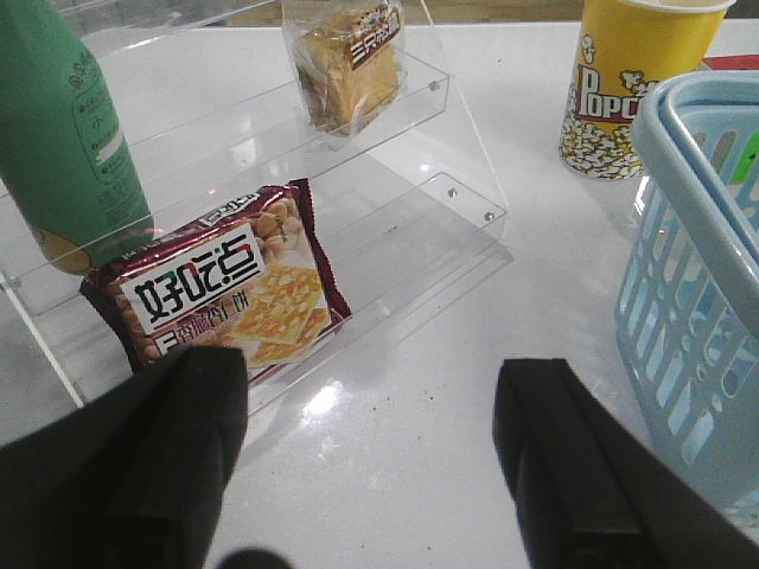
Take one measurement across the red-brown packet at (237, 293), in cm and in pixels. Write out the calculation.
True size ≈ 13.7 cm
Endpoints: (126, 350), (323, 251)
Size in the image = √((323 - 126)² + (350 - 251)²) = 220 px
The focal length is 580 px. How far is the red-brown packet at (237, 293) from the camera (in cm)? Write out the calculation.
Distance = focal length · true size / size in the image = 580 · 13.7 / 220 = 36.1 cm
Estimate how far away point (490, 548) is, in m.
0.339
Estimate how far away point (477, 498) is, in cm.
35.9
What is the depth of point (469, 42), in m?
0.788
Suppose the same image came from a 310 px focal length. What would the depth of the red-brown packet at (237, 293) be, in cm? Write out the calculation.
Distance = focal length · true size / size in the image = 310 · 13.7 / 220 = 19.3 cm
